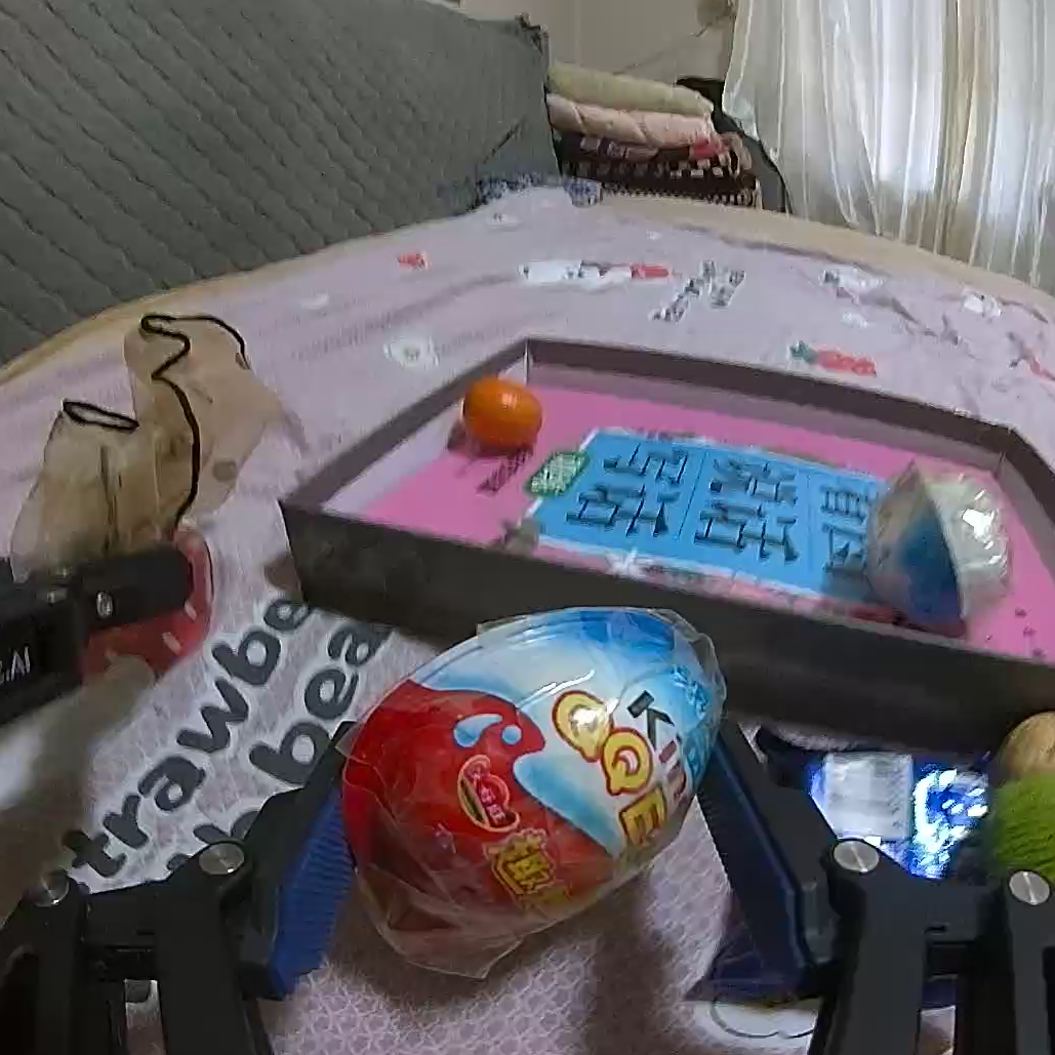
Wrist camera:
closer one? the grey quilted headboard located at (83, 136) / the ball located at (498, 409) The ball.
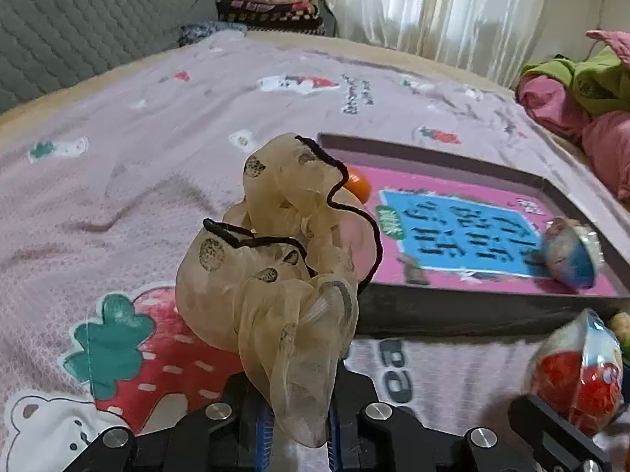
closer one? the grey headboard located at (74, 9) / the beige sheer scrunchie located at (269, 281) The beige sheer scrunchie.
